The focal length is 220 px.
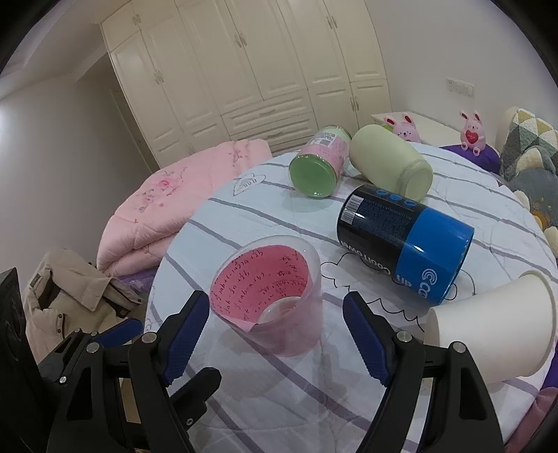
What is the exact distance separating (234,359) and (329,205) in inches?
8.10

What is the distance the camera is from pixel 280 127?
1735 millimetres

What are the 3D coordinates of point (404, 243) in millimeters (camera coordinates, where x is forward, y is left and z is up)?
(127, -87, -4)

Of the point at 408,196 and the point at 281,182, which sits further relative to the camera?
the point at 281,182

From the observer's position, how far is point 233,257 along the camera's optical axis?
0.466ft

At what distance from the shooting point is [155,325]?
7.71 inches

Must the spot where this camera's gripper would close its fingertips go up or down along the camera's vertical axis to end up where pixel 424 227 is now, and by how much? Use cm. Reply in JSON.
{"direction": "up", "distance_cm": 4.4}

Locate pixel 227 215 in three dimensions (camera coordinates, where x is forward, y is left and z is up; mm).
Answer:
(316, 71, 35)

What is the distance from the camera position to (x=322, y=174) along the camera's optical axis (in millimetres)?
251

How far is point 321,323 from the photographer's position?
0.476 ft

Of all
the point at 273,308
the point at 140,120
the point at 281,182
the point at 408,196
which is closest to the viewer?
the point at 273,308

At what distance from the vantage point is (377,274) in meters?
0.172

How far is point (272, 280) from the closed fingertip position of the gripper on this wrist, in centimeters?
3.6

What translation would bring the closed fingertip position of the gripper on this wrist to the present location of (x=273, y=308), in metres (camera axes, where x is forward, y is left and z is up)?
(0.045, 0.003, -0.022)

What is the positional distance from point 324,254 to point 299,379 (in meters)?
0.121

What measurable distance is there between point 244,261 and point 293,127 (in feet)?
6.233

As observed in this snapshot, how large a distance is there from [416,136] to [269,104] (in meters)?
1.472

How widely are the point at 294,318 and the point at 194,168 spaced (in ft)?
3.988

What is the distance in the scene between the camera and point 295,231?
9.75 inches

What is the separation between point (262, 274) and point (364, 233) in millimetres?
84

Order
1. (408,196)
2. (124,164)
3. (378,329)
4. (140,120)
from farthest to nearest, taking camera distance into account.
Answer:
(124,164) → (140,120) → (408,196) → (378,329)

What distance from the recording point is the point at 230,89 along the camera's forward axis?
4.834 feet

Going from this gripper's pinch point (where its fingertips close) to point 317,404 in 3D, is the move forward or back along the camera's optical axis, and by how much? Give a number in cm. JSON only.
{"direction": "back", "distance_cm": 2.0}

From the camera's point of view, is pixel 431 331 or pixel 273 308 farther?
pixel 273 308

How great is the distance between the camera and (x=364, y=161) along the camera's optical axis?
245 millimetres

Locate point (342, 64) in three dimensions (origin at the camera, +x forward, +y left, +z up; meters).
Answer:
(1.339, -0.577, 1.500)
